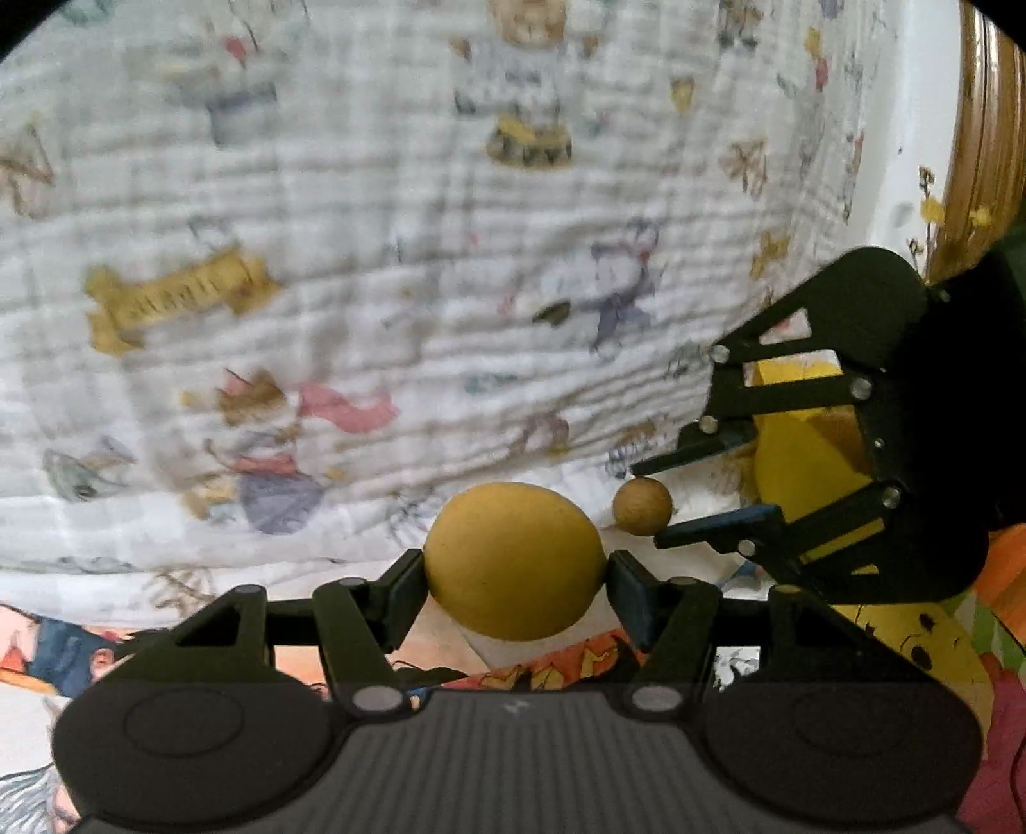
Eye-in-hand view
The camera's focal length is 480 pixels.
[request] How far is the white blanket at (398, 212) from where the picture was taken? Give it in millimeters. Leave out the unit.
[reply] 146
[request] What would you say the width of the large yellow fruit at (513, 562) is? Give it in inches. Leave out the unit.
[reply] 2.2
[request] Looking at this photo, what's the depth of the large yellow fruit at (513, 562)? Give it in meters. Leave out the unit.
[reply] 0.134
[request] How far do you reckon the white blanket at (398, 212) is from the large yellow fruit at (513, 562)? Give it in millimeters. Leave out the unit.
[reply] 121
